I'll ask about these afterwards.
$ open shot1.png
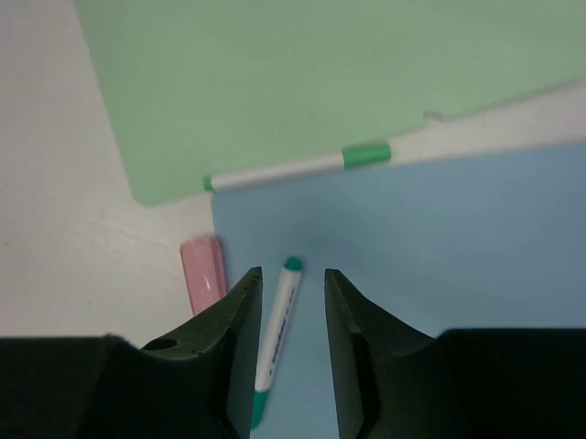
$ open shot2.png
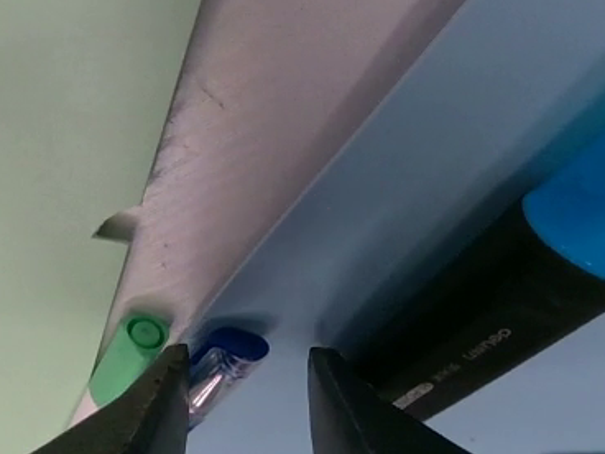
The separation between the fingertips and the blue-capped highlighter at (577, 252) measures 3.0 in.
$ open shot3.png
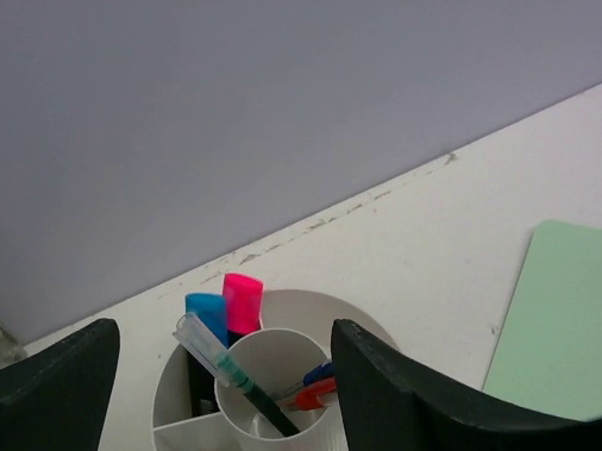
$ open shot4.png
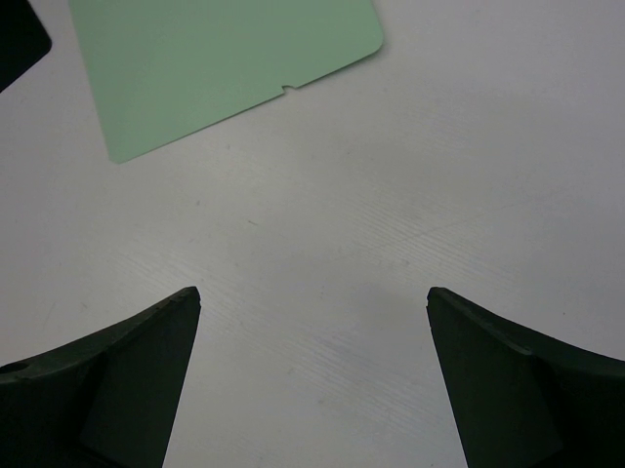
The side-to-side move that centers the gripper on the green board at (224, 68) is 3.5 in to the left.
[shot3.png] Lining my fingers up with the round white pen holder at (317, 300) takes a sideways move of 2.1 in to the right.
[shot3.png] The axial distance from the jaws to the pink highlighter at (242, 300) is 3.2 in.
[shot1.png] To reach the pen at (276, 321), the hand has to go left.
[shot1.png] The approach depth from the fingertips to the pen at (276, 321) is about 1.1 in.
